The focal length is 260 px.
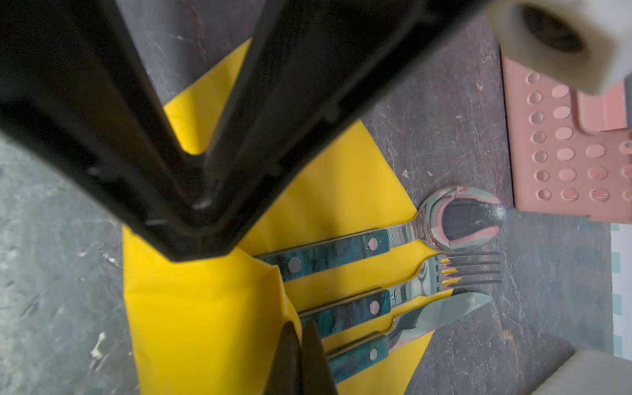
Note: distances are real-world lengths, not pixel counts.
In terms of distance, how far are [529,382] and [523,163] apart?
197mm

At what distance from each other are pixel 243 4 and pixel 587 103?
9.30 inches

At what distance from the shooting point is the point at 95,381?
0.281ft

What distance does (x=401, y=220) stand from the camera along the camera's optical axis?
0.538 feet

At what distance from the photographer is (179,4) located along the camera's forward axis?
0.099m

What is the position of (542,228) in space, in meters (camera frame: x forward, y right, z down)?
(0.280, 0.231, 0.029)

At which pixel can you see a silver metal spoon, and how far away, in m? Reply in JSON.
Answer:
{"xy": [456, 219], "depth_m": 0.164}

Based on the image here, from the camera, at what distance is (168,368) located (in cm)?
9.2

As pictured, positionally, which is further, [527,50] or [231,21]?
[231,21]

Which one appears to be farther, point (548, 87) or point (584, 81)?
point (548, 87)

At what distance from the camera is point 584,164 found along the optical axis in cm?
19.8

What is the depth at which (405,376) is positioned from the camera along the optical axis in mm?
168

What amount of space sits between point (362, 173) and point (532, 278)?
236 mm

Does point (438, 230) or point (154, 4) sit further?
point (438, 230)

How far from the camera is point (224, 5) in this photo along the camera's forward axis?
0.355 ft

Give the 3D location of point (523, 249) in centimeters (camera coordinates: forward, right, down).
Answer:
(25.7, 19.4, 4.6)

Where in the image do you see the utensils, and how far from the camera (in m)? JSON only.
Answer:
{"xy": [345, 309], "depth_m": 0.130}

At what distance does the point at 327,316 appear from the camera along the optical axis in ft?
0.411
